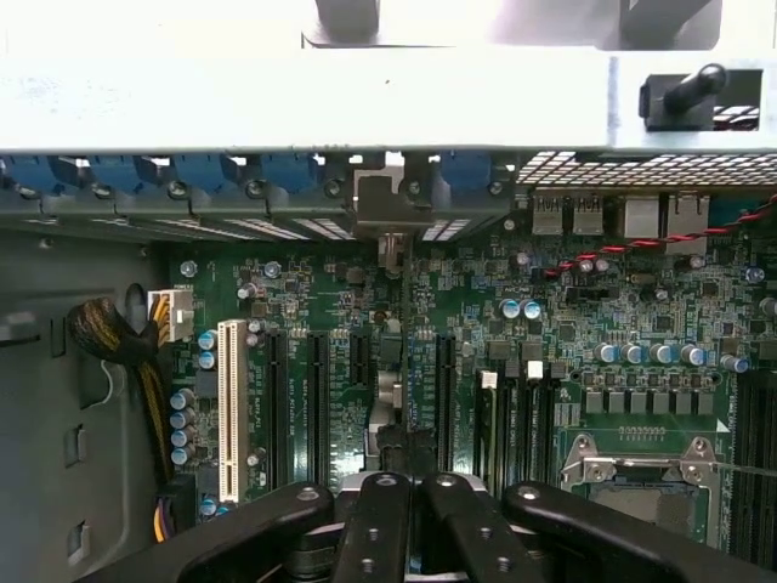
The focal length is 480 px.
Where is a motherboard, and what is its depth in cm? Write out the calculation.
Location: (417, 357)
Opposite edges: (173, 351), (744, 383)
Span in the image = sqrt((744 - 173)^2 + (383 - 351)^2) = 572 px
True span: about 27.6 cm
Distance = focal length * true span / span in the image = 480 * 27.6 / 572 = 23.2 cm
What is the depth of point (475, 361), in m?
0.23
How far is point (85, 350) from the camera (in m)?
0.17
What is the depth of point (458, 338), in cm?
23.0
